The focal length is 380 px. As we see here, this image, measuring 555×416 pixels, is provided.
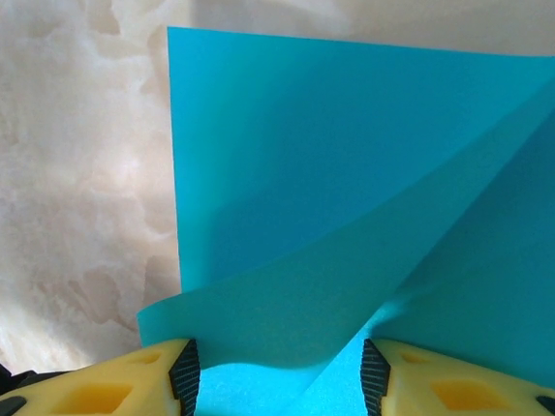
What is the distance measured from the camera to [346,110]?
2.92 inches

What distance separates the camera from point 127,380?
7.1cm

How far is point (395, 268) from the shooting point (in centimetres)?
7.7

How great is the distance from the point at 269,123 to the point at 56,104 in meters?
0.095

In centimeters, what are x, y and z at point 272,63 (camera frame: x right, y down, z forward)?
(-0.1, -3.1, 8.1)

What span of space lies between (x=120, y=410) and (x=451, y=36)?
83 millimetres

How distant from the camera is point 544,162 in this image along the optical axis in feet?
0.197

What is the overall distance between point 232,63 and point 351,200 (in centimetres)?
4.1

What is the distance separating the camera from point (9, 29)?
13.9 centimetres

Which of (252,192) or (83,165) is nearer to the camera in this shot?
(252,192)

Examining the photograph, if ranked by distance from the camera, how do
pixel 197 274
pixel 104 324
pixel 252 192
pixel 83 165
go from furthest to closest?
1. pixel 104 324
2. pixel 83 165
3. pixel 197 274
4. pixel 252 192

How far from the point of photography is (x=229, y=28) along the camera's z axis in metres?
0.088

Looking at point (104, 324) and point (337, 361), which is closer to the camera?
point (337, 361)

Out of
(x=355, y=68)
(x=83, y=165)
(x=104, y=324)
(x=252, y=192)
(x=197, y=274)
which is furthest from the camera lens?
(x=104, y=324)

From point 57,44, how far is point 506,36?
130mm

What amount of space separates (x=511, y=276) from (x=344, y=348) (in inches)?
1.65

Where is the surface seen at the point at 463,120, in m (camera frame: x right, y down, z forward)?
(0.032, -0.015, 0.064)

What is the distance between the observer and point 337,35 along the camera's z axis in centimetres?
7.5

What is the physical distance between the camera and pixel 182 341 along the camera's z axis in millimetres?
86

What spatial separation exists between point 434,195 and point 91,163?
11.6cm

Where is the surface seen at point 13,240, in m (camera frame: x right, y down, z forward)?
(-0.137, 0.017, 0.196)

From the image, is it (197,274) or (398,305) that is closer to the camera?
(398,305)

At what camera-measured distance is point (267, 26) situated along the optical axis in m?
0.083
